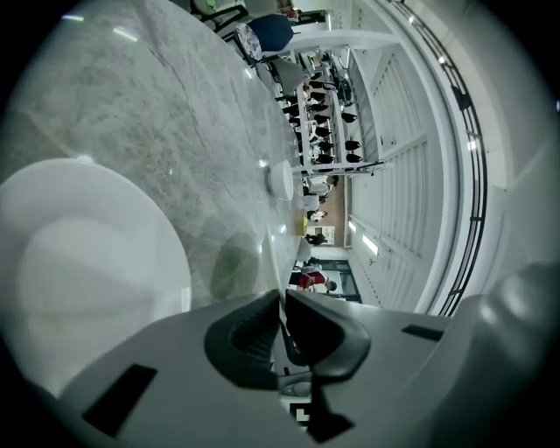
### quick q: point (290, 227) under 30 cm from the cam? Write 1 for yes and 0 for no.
0

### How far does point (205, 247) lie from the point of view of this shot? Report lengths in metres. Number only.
0.136

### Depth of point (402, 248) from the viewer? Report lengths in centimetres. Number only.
197.0

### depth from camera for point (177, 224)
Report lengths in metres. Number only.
0.104

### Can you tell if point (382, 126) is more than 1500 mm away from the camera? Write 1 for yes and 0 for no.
1

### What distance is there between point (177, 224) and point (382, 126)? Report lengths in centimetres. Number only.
404.2

